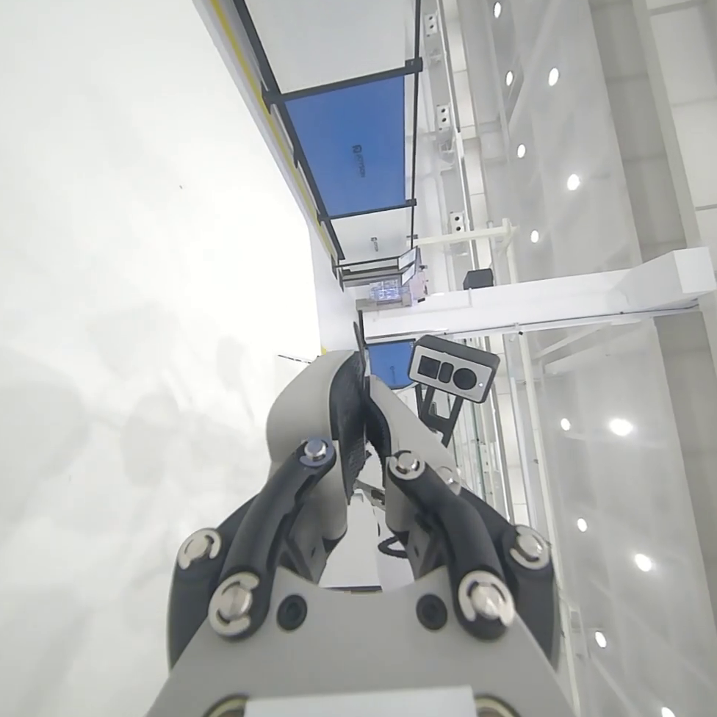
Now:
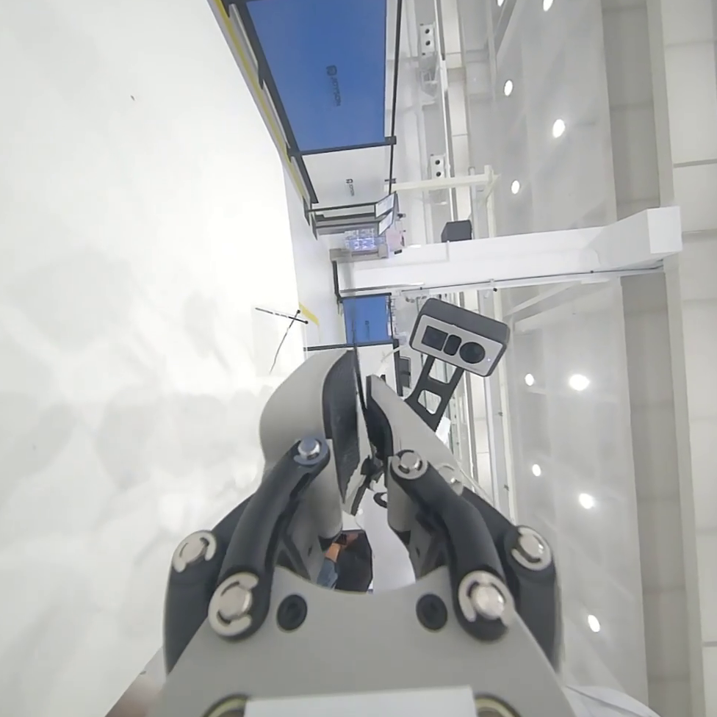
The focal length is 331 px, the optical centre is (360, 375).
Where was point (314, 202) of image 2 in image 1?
[341, 258]
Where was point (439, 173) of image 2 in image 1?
[459, 227]
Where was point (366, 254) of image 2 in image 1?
[391, 303]
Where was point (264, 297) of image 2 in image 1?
[287, 344]
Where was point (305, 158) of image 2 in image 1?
[334, 221]
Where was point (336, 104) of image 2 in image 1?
[361, 175]
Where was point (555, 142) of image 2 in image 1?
[571, 194]
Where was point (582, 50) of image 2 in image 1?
[591, 111]
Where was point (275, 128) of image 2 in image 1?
[306, 198]
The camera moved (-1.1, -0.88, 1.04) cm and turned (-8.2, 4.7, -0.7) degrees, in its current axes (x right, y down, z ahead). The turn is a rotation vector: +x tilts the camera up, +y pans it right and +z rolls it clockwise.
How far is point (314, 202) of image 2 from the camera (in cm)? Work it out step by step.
In image 1: (341, 258)
Lens distortion: small
Without the rotation = (341, 258) rotated by (8.2, -4.7, 0.7) degrees = (313, 200)
Disparity in y = 200 - 202 = -2 px, too small to triangulate
Depth by eye ≈ 403.1 cm
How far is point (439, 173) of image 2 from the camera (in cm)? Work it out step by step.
In image 1: (459, 227)
Lens distortion: small
Without the rotation = (459, 227) rotated by (8.2, -4.7, 0.7) degrees = (439, 171)
Disparity in y = 171 - 173 = -2 px, too small to triangulate
Depth by eye ≈ 533.9 cm
